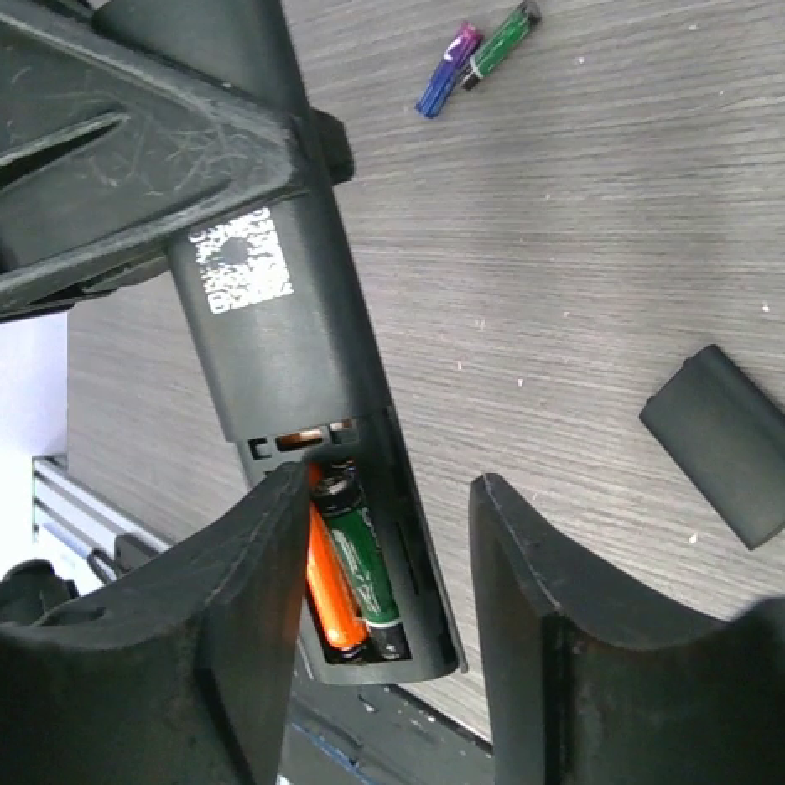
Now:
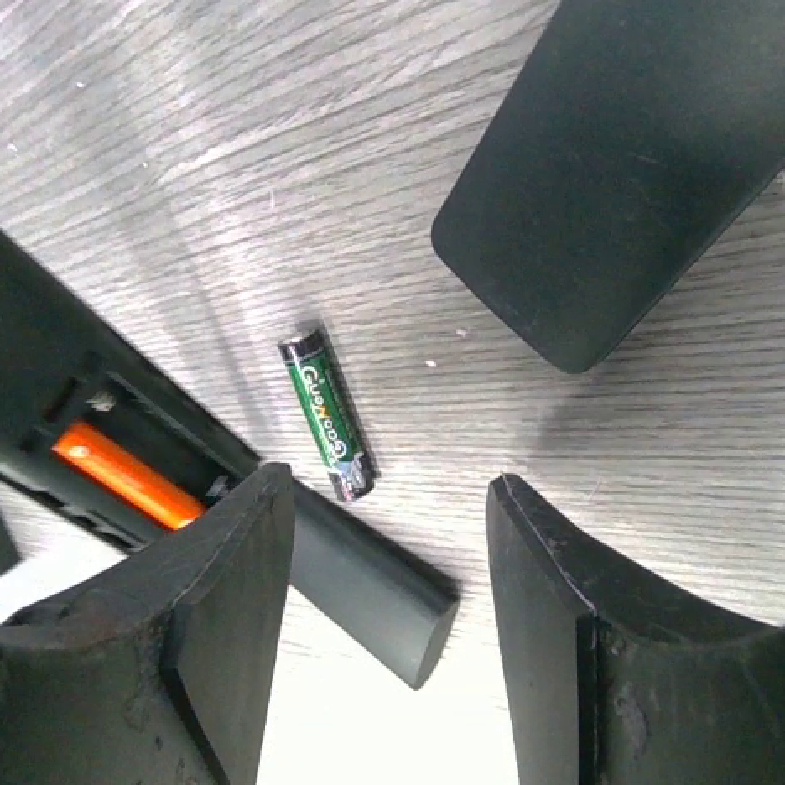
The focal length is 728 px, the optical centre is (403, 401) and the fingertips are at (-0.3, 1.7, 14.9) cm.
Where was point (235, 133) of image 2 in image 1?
out of view
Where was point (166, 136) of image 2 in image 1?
[759, 77]
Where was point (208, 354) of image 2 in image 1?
[684, 245]
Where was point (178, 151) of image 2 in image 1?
[763, 89]
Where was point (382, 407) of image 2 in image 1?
out of view
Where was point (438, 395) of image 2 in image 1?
out of view
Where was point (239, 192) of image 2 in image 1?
out of view
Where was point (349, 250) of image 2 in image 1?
out of view
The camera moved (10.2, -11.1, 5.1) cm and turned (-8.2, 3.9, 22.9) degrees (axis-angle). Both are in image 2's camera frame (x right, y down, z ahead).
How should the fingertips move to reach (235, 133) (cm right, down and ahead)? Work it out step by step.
In image 1: out of view, so can't triangulate
Depth ≈ 16.1 cm
Right of the camera = (x - centre x) · depth / focal length = (235 - 403) · 16.1 / 728 = -3.7 cm
Down from the camera = (y - centre y) · depth / focal length = (133 - 401) · 16.1 / 728 = -5.9 cm
From the fingertips = (right, down, depth) - fingertips = (-3.7, -5.9, 16.1) - (-0.3, 1.7, 14.9) = (-3.4, -7.6, 1.2) cm
Between the fingers? no
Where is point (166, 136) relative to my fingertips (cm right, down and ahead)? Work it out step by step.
In image 1: (759, 77)
Lens distortion: small
Without the rotation = (759, 77) rotated by (8.2, -3.9, -22.9) degrees = (546, -160)
Shift in x = 546 - 166 = 380 px
Pixels from centre = 546 - 403 = 143 px
Depth = (focal length · move right - pixels from centre · move ahead) / shift = (728 · 10.2 - 143 · 5.1) / 380 = (7425.6 - 729.3) / 380 = 6696.3 / 380 = 17.6 cm
Right of the camera = (x - centre x) · depth / focal length = (166 - 403) · 17.6 / 728 = -5.7 cm
Down from the camera = (y - centre y) · depth / focal length = (136 - 401) · 17.6 / 728 = -6.4 cm
From the fingertips = (right, down, depth) - fingertips = (-5.7, -6.4, 17.6) - (-0.3, 1.7, 14.9) = (-5.4, -8.1, 2.7) cm
Between the fingers? no
